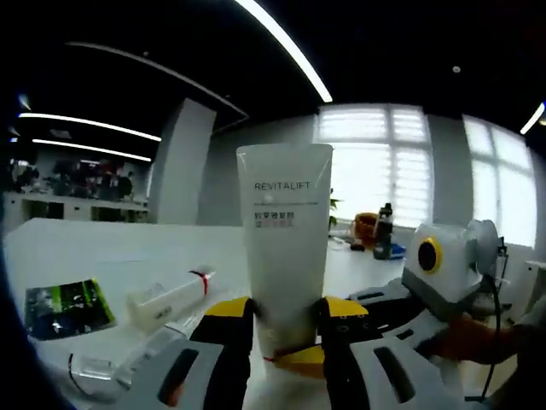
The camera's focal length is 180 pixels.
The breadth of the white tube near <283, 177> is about 3.9 cm.
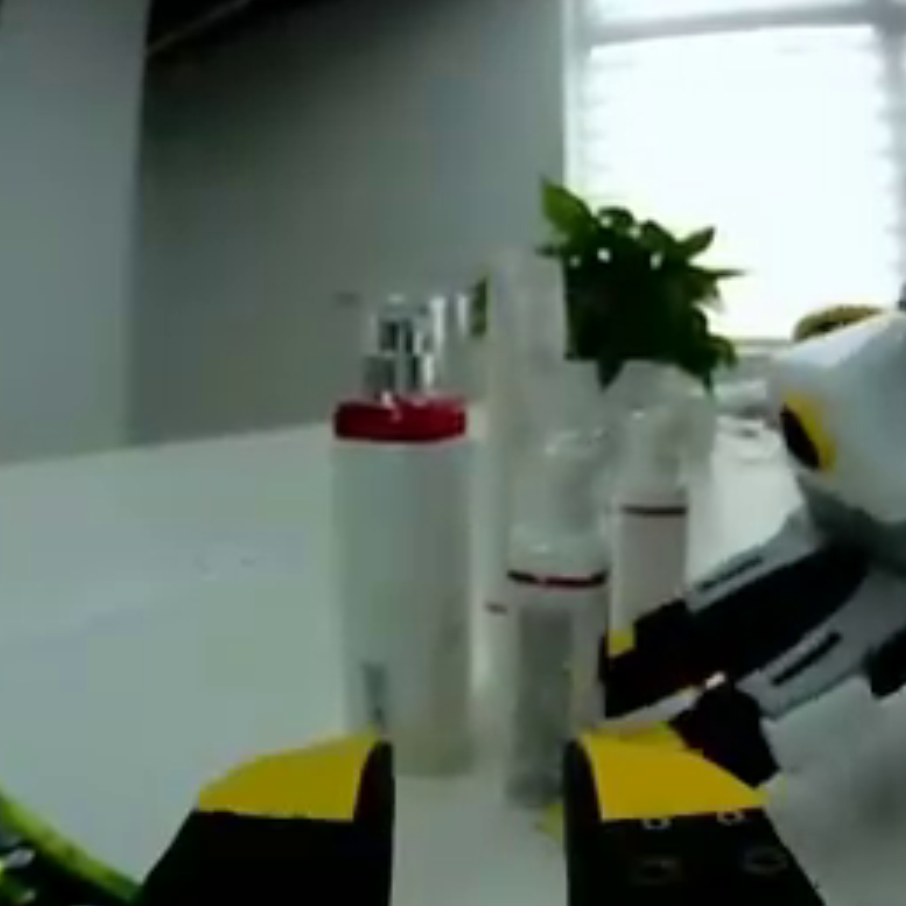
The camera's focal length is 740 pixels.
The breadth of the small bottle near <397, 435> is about 4.3 cm.
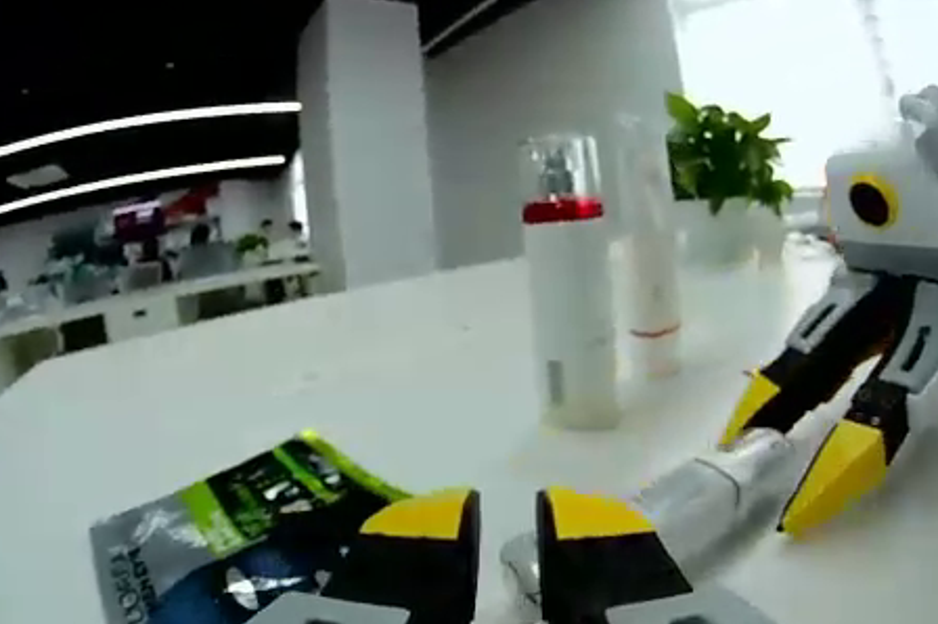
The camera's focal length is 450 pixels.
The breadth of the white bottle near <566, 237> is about 4.4 cm.
